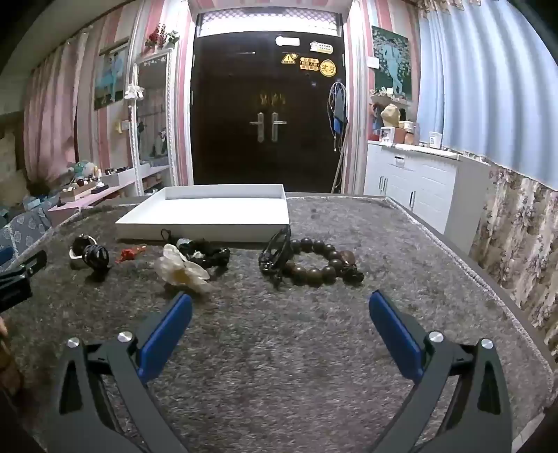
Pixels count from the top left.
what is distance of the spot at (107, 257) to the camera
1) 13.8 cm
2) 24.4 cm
2)
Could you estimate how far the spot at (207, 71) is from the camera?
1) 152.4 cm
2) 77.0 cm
1)
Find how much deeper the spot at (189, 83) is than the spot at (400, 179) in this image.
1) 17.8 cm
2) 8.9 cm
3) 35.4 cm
3)
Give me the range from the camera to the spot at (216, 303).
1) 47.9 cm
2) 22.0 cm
2)
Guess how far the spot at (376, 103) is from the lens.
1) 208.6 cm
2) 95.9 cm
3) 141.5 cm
3)
